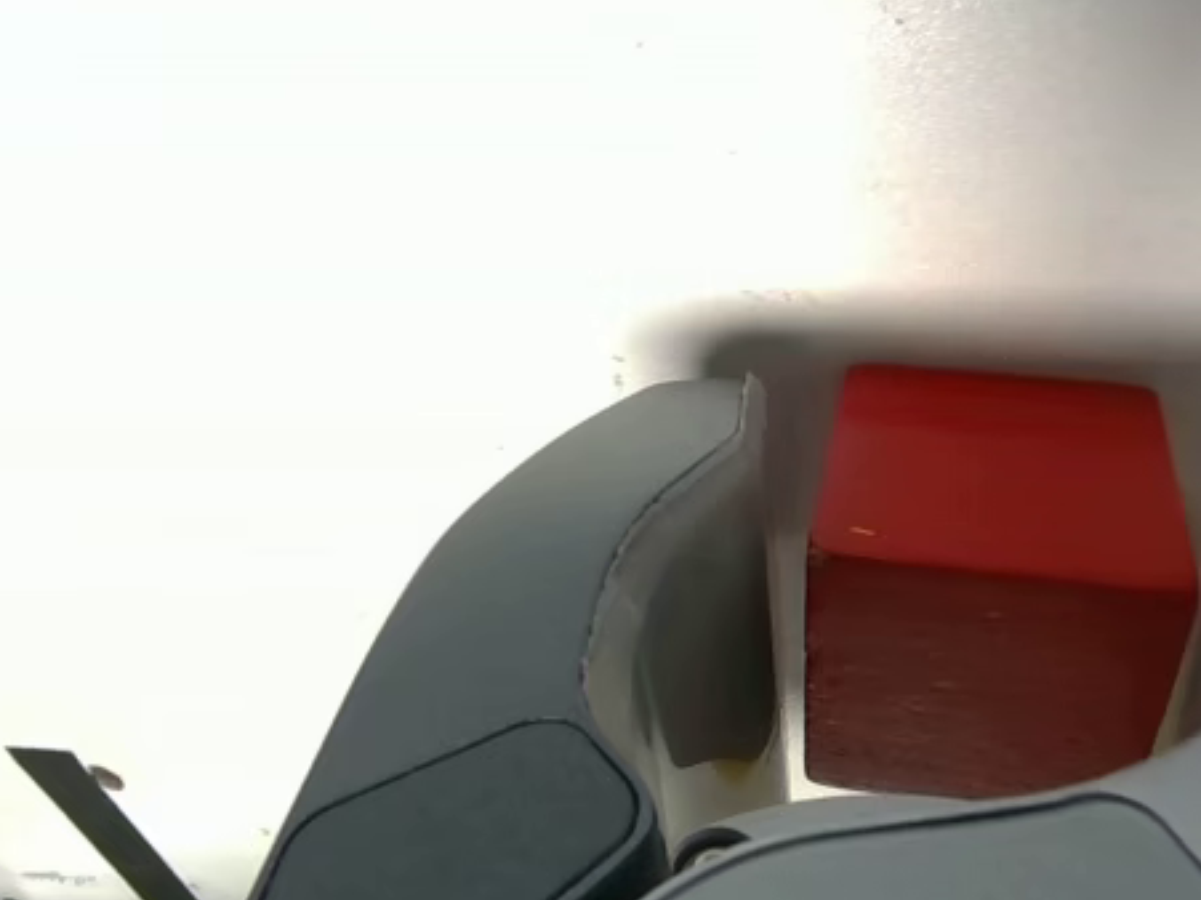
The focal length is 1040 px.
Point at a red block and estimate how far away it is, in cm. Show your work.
Location: (999, 563)
Edge pixels: (807, 572), (1195, 601)
Size in the image = √((1195 - 807)² + (601 - 572)²) = 389 px
Physical size ≈ 4.0 cm
Distance = focal length · physical size / size in the image = 1040 · 4.0 / 389 = 10.7 cm
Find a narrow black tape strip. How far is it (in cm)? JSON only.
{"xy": [57, 773], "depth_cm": 25.2}
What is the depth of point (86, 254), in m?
0.154
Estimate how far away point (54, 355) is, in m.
0.168
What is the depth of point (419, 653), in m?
0.083
